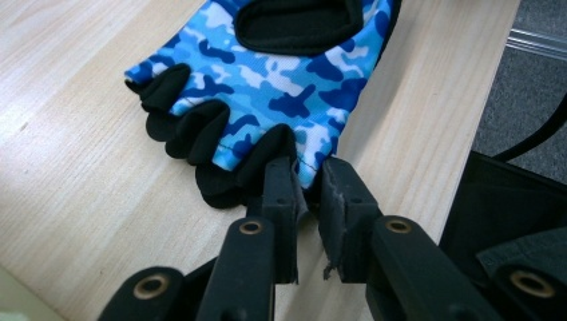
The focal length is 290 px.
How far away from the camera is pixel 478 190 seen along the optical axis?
226mm

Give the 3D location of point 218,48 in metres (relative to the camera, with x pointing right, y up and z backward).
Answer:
(-0.027, 0.047, -0.121)

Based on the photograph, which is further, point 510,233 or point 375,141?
point 510,233

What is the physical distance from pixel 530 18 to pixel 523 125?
1.522ft

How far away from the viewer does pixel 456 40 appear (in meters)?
0.143

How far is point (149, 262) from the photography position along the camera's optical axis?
109 millimetres

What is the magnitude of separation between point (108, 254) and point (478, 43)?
0.624 feet

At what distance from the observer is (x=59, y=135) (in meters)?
0.137

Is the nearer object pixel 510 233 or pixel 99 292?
pixel 99 292

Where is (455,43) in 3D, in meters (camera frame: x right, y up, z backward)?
(0.085, 0.058, -0.142)

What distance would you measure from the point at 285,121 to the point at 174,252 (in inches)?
2.56

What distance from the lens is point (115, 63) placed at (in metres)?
0.155

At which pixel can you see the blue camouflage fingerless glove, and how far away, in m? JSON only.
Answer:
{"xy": [268, 80], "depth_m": 0.113}

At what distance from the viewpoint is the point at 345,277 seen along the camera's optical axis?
0.075 meters

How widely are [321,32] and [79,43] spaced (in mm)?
145

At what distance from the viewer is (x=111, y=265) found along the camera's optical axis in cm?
10.9

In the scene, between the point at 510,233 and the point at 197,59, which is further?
the point at 510,233

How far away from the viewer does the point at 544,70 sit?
0.924 m
